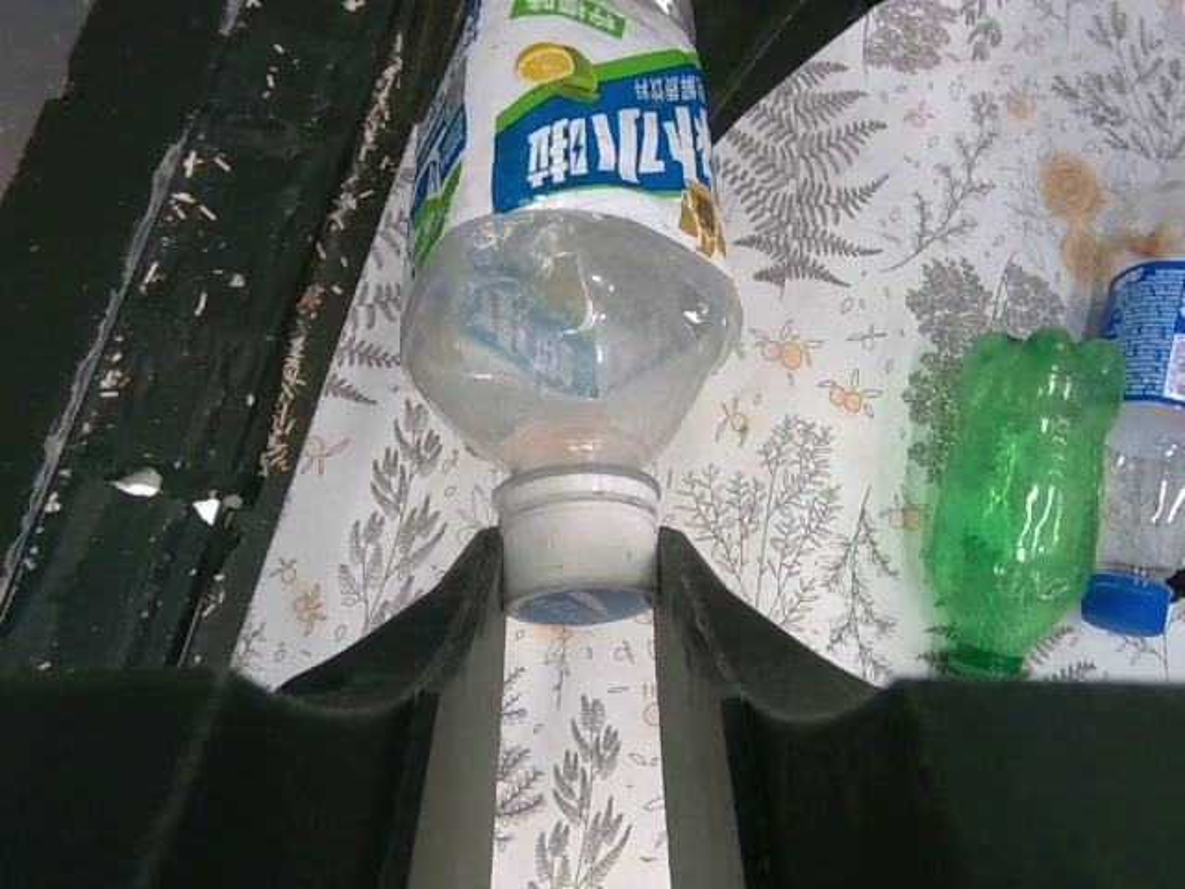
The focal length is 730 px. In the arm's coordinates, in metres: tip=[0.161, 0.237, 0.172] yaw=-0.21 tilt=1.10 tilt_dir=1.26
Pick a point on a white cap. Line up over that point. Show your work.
White cap: pixel (578, 526)
Where the gripper would land: (586, 546)
Offset right in the picture: about -0.006 m
Offset up in the picture: about 0.002 m
Picture right, in the arm's axes = (cos(yaw), sin(yaw)) = (cos(-0.21), sin(-0.21)) = (0.978, -0.208)
Picture up, in the arm's axes = (-sin(yaw), cos(yaw)) = (0.208, 0.978)
Move = offset right * picture right + offset up * picture up = -0.006 * (0.978, -0.208) + 0.002 * (0.208, 0.978) = (-0.005, 0.003) m
New position = tip + move = (0.161, 0.237) + (-0.005, 0.003) = (0.156, 0.240) m
Distance to move = sqrt((-0.005)^2 + 0.003^2) = 0.006 m
Lined up already (within 0.02 m)? 0.006 < 0.02, so yes
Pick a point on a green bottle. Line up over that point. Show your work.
Green bottle: pixel (1010, 547)
Where the gripper would land: (586, 546)
Offset right in the picture: about 0.193 m
Offset up in the picture: about 0.014 m
Picture right, in the arm's axes = (cos(yaw), sin(yaw)) = (cos(-0.21), sin(-0.21)) = (0.978, -0.208)
Picture up, in the arm's axes = (-sin(yaw), cos(yaw)) = (0.208, 0.978)
Move = offset right * picture right + offset up * picture up = 0.193 * (0.978, -0.208) + 0.014 * (0.208, 0.978) = (0.192, -0.026) m
New position = tip + move = (0.161, 0.237) + (0.192, -0.026) = (0.353, 0.211) m
Distance to move = sqrt(0.192^2 + (-0.026)^2) = 0.194 m
Lined up already (within 0.02 m)? 0.194 >= 0.02, so no
